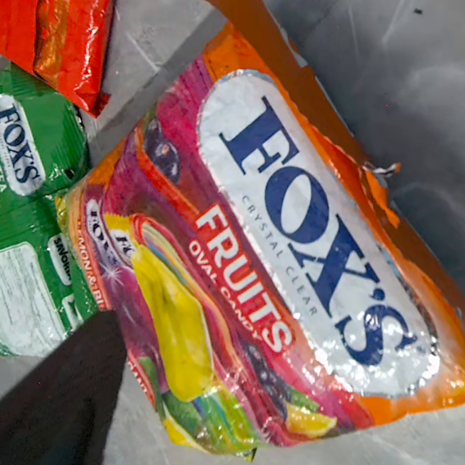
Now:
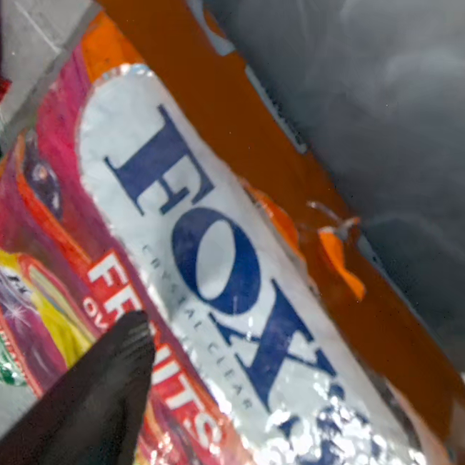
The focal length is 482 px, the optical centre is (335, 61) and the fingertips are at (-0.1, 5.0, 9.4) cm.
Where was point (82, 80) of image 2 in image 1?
[205, 81]
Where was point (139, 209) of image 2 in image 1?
[242, 170]
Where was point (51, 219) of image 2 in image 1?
[168, 183]
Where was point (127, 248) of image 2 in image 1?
[230, 200]
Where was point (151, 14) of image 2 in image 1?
[261, 36]
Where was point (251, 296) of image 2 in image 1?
[320, 228]
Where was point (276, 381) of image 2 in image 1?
[336, 290]
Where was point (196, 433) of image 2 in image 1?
[271, 340]
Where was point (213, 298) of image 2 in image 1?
[292, 232]
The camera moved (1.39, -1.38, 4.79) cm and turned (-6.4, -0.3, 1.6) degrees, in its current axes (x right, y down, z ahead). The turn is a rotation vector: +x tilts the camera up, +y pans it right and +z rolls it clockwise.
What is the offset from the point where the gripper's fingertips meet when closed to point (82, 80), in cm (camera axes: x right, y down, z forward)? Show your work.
Same point in image 1: (205, 81)
Lens distortion: small
Corrected for the turn = (205, 81) rotated by (6.4, 0.3, -1.6) degrees = (207, 31)
Parallax in x = 207 - 82 = 125 px
Pixels from centre = 207 - 335 = -128 px
Depth = (focal length * move right - pixels from centre * move ahead) / parallax = (482 * 1.39 - (-128) * 4.79) / 125 = (669.98 - (-613.12)) / 125 = 1283.1 / 125 = 10.3 cm
Right of the camera = (x - centre x) * depth / focal length = (82 - 335) * 10.3 / 482 = -5.4 cm
Down from the camera = (y - centre y) * depth / focal length = (80 - 61) * 10.3 / 482 = 0.4 cm
From the fingertips = (right, down, depth) - fingertips = (-5.4, 0.4, 10.3) - (-0.1, 5.0, 9.4) = (-5.3, -4.6, 0.9) cm
Would closing now pinch that exact spot? no
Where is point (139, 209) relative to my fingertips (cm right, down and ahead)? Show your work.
Same point in image 1: (242, 170)
Lens distortion: small
Corrected for the turn = (242, 170) rotated by (6.4, 0.3, -1.6) degrees = (249, 117)
Parallax in x = 249 - 139 = 110 px
Pixels from centre = 249 - 335 = -86 px
Depth = (focal length * move right - pixels from centre * move ahead) / parallax = (482 * 1.39 - (-86) * 4.79) / 110 = (669.98 - (-411.94)) / 110 = 1081.92 / 110 = 9.8 cm
Right of the camera ~ -4.0 cm
Down from the camera ~ 2.8 cm
From the fingertips = (right, down, depth) - fingertips = (-4.0, 2.8, 9.8) - (-0.1, 5.0, 9.4) = (-3.9, -2.2, 0.4) cm
Would closing now pinch that exact spot? maybe
